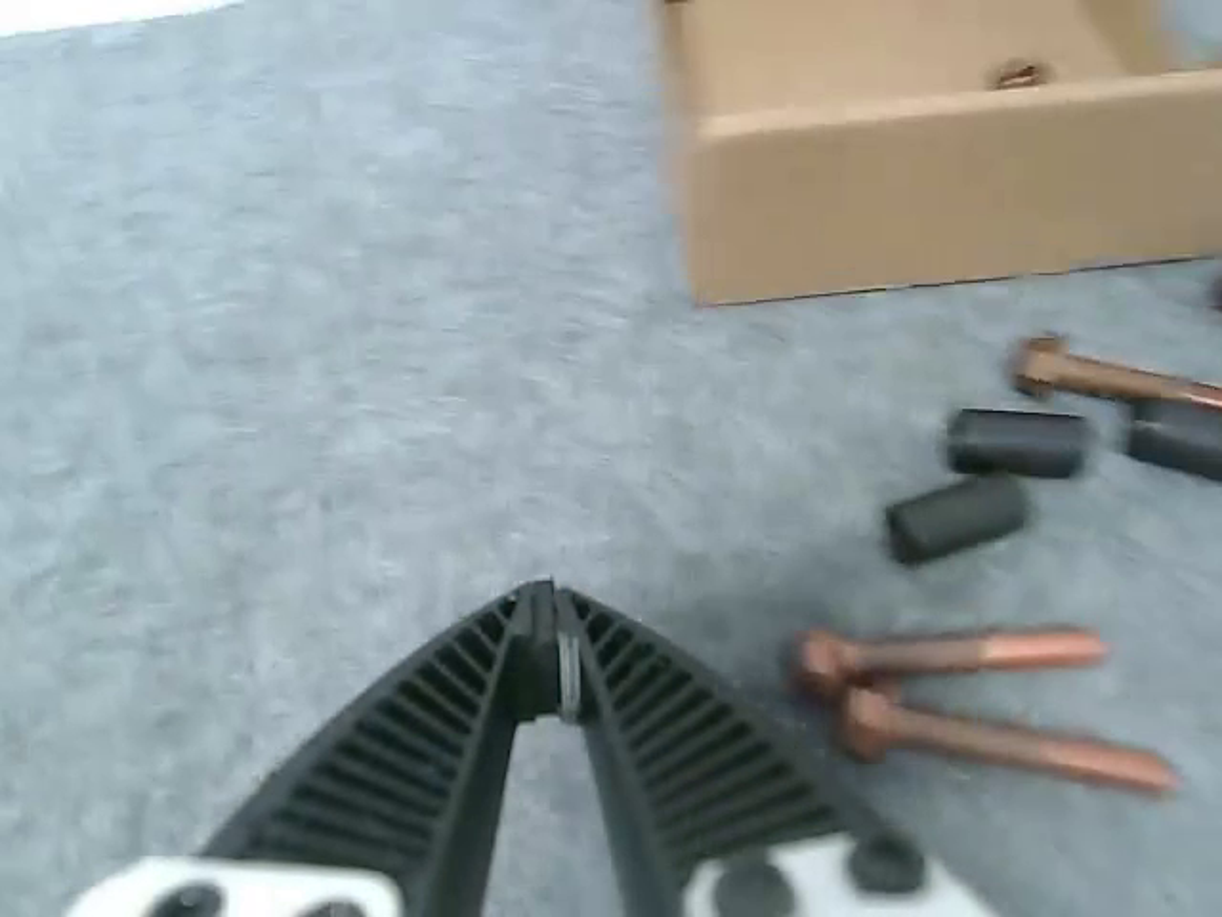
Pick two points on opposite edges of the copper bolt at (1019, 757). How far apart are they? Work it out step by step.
Actual span: about 7.5 cm
Endpoints: (843, 719), (1167, 790)
Apparent span = sqrt((1167 - 843)^2 + (790 - 719)^2) = 332 px
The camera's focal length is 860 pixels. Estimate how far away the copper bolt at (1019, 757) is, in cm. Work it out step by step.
Depth = focal length * actual span / apparent span = 860 * 7.5 / 332 = 19.4 cm
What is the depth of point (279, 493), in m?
0.252
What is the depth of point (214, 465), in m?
0.258
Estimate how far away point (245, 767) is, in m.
0.211
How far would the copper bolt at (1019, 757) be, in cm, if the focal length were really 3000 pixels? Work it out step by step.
Depth = focal length * actual span / apparent span = 3000 * 7.5 / 332 = 67.8 cm
